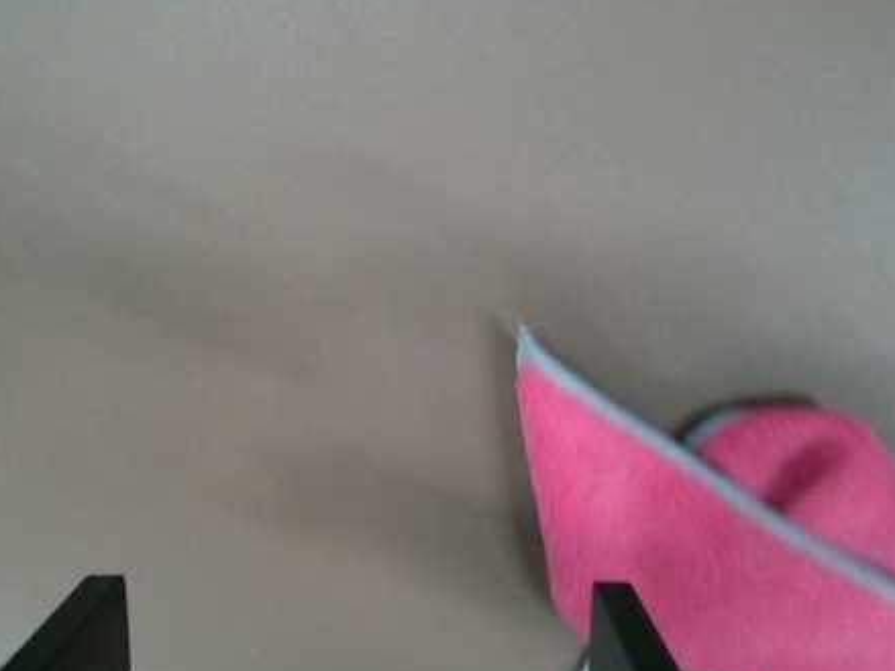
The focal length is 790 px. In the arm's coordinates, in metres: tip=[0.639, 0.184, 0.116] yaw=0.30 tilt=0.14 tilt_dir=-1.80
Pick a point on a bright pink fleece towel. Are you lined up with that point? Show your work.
Bright pink fleece towel: pixel (796, 572)
Going straight down, the gripper lands at: (407, 400)
Error right in the picture: about 0.127 m
Error up in the picture: about -0.047 m
Picture right, in the arm's axes = (cos(yaw), sin(yaw)) = (cos(0.30), sin(0.30)) = (0.955, 0.296)
Picture up, in the arm's axes = (-sin(yaw), cos(yaw)) = (-0.296, 0.955)
Move = error right * picture right + error up * picture up = 0.127 * (0.955, 0.296) + (-0.047) * (-0.296, 0.955) = (0.135, -0.007) m
Goal = tip + move = (0.639, 0.184) + (0.135, -0.007) = (0.774, 0.177) m
Distance to move = sqrt(0.135^2 + (-0.007)^2) = 0.135 m
Lined up (within 0.02 m)? 0.135 >= 0.02, so no
